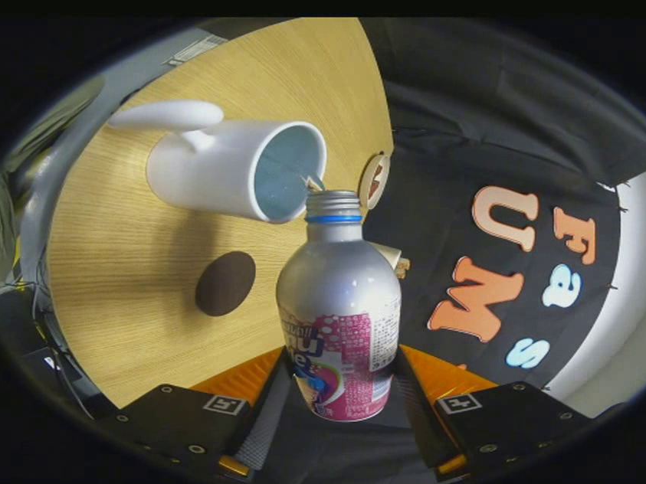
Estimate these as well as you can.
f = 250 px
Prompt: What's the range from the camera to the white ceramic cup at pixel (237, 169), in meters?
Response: roughly 0.121 meters

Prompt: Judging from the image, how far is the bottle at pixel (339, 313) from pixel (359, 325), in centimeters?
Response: roughly 1.2 centimeters

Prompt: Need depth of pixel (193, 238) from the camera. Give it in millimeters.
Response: roughly 200 millimeters

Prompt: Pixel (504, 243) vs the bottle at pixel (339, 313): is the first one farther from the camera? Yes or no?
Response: yes

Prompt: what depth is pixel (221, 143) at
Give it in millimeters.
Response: roughly 121 millimeters

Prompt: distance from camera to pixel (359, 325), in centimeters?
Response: roughly 10.6 centimeters

